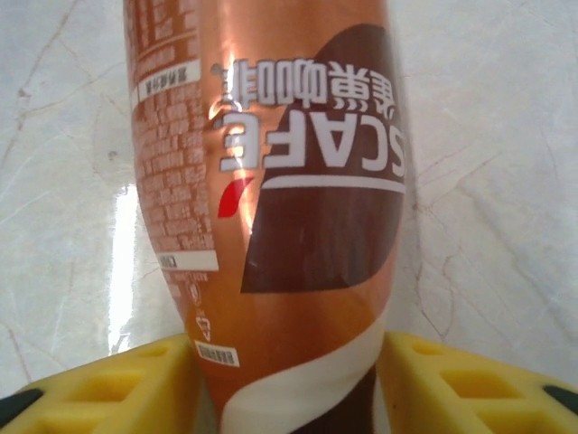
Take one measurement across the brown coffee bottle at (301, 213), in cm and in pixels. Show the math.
Actual size ≈ 5.4 cm
Edges: (145, 222), (401, 208)
Size in pixels = √((401 − 145)² + (222 − 208)²) = 256 px
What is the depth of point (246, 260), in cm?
6.3
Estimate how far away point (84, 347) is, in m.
0.099
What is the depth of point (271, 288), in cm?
6.3
